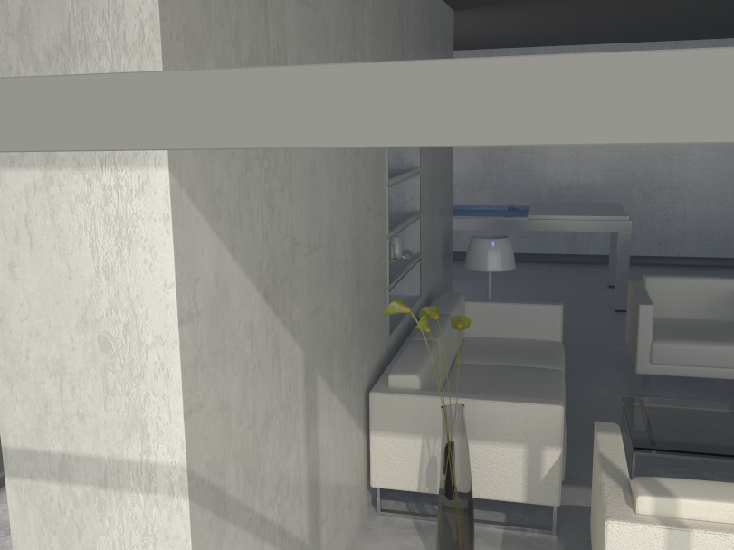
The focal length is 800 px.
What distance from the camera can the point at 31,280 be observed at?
178 centimetres

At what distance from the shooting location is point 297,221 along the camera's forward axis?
249cm

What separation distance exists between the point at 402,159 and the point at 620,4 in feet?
7.71

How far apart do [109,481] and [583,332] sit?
529 cm

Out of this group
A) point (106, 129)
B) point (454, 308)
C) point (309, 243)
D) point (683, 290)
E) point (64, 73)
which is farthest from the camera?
point (683, 290)

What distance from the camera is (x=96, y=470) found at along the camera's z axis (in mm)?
1836

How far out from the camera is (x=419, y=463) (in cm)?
343

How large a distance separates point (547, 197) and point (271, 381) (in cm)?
770

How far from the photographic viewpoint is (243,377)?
2.09 m

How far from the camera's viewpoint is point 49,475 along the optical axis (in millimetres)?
1870

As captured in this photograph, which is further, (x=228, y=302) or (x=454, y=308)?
(x=454, y=308)

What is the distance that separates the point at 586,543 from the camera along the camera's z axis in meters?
3.35

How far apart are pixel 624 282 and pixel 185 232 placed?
6050 mm

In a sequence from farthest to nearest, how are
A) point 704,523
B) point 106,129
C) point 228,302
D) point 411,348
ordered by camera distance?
point 411,348 → point 704,523 → point 228,302 → point 106,129

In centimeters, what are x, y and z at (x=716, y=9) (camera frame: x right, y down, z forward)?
(267, -203, 626)

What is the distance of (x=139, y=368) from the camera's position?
5.77 ft

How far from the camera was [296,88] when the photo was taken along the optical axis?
481mm

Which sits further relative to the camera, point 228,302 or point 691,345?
point 691,345

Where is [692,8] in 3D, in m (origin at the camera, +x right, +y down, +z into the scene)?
(2.45, -2.01, 6.16)

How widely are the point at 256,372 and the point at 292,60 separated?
3.09 ft

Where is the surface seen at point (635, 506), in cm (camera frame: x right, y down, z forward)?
(78, 67, 238)

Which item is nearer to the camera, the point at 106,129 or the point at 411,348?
the point at 106,129

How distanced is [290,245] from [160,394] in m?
0.80
